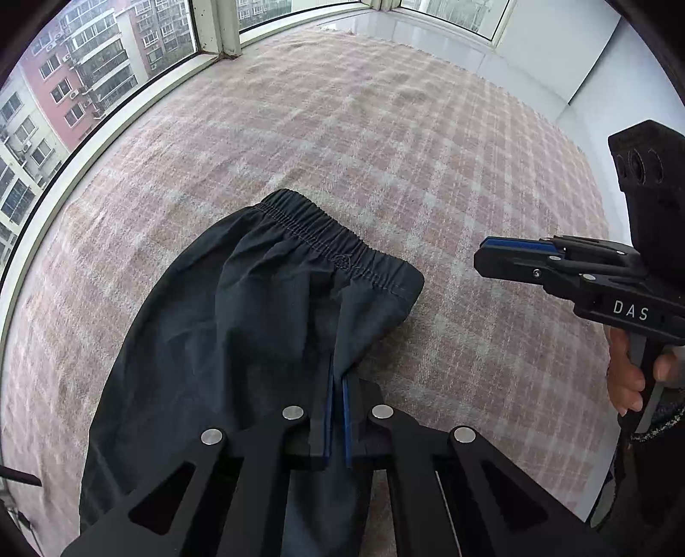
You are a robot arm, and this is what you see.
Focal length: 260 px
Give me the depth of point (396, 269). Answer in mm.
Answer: Point (396, 269) sits about 166 mm away.
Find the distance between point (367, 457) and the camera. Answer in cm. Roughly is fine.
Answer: The depth is 7 cm.
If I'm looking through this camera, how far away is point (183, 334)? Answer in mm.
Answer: Around 148 mm.
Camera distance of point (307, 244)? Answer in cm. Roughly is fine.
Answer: Depth: 17 cm.
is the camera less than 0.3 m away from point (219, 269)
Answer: yes
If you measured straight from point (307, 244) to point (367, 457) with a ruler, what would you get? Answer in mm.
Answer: They're about 133 mm apart.
